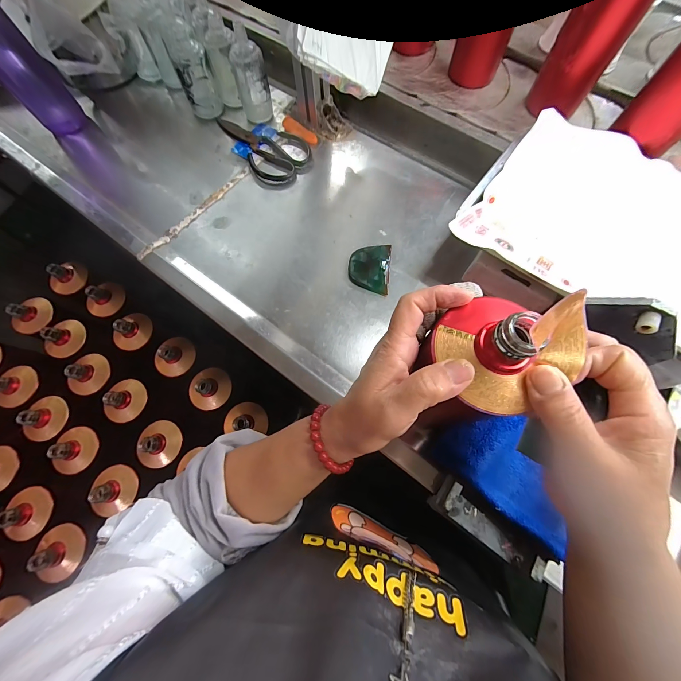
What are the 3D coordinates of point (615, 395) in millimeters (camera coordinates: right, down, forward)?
(161, 32, 168)

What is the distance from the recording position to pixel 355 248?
43.5 cm

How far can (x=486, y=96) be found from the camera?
19.96 inches

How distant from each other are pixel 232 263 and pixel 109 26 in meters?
0.45

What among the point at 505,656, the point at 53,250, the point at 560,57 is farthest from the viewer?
the point at 53,250

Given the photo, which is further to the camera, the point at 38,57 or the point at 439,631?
the point at 38,57

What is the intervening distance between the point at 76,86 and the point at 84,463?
2.298 ft

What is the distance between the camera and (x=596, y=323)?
0.29m

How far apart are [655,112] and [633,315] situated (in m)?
0.33

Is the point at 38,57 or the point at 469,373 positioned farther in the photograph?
the point at 38,57

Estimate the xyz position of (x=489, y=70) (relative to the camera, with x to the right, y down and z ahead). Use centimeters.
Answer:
(26.1, -47.2, 50.4)

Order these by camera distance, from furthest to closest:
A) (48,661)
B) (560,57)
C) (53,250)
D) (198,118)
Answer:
1. (53,250)
2. (198,118)
3. (560,57)
4. (48,661)

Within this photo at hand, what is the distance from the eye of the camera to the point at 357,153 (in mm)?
513

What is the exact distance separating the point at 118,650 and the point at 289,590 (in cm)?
9.1

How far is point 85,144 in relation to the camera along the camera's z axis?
0.52 m

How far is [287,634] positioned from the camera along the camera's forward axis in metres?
0.16

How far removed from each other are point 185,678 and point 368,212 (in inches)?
19.78

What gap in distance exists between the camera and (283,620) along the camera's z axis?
0.564 feet

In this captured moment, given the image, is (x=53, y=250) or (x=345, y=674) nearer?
(x=345, y=674)

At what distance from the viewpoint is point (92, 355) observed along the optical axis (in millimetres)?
578

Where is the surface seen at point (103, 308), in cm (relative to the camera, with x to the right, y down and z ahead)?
(-49.9, -6.8, 60.7)

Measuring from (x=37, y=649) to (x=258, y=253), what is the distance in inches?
16.06

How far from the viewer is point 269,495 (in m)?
0.24
